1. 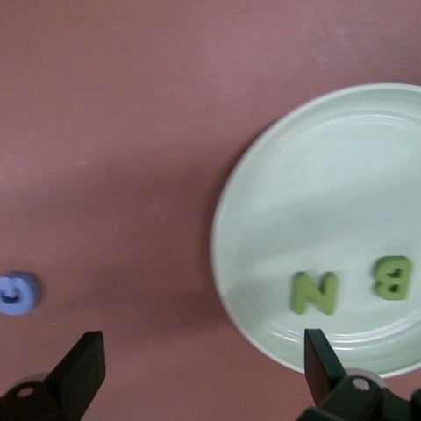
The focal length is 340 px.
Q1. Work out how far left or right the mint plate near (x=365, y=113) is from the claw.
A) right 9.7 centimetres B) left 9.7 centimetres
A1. A

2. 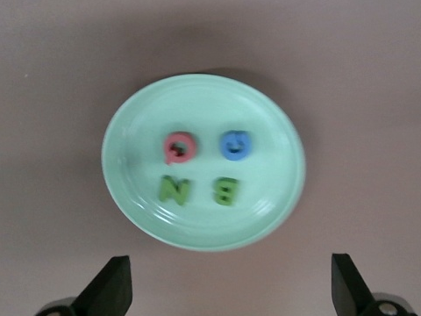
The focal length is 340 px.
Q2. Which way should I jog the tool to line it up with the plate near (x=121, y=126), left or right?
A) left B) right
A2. A

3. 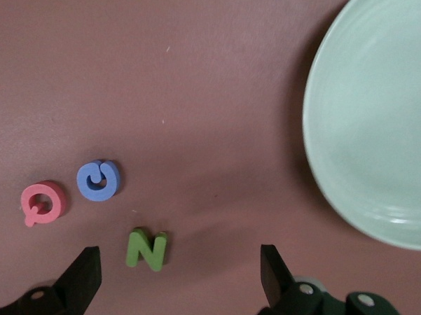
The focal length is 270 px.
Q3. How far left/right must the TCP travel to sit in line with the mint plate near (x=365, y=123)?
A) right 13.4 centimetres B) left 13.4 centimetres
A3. A

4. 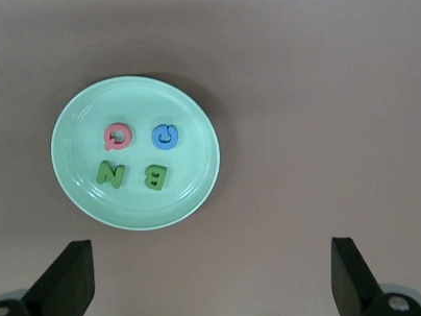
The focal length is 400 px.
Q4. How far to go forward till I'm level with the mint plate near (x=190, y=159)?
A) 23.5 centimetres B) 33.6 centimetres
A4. B

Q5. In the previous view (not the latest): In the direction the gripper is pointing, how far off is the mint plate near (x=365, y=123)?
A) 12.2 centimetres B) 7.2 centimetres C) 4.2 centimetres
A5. C

